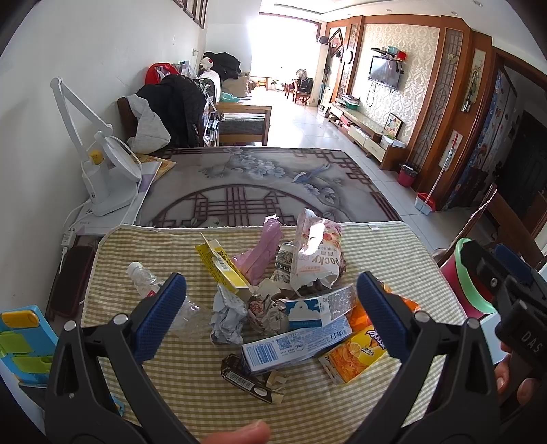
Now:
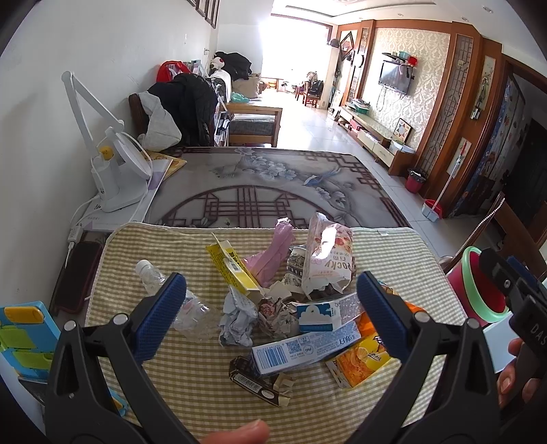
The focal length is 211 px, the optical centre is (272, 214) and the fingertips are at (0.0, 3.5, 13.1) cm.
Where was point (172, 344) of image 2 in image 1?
[165, 344]
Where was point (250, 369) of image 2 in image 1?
[241, 367]
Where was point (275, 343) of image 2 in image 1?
[265, 340]
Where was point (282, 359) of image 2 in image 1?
[273, 356]
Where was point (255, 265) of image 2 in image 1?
[244, 263]
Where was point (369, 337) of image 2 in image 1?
[361, 332]
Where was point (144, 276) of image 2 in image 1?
[135, 277]
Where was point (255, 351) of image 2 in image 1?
[246, 349]
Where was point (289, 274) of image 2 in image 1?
[277, 271]
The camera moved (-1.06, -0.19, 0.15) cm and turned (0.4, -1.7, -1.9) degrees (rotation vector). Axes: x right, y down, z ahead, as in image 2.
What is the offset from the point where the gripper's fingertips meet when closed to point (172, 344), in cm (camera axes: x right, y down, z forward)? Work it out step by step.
In image 1: (165, 344)
Lens distortion: too large to triangulate
Estimated depth ≈ 24.1 cm
Right of the camera ≈ -14.6 cm
Down from the camera ≈ 19.1 cm
Offset = (right, down, depth) - fingertips = (-14.6, 19.1, 24.1) - (0.0, 3.5, 13.1) = (-14.6, 15.6, 11.0) cm
Between the fingers? no
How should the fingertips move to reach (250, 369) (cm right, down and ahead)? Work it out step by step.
In image 1: (241, 367)
Lens distortion: too large to triangulate
Estimated depth ≈ 21.2 cm
Right of the camera ≈ -2.8 cm
Down from the camera ≈ 19.6 cm
Offset = (right, down, depth) - fingertips = (-2.8, 19.6, 21.2) - (0.0, 3.5, 13.1) = (-2.8, 16.1, 8.1) cm
Between the fingers? no
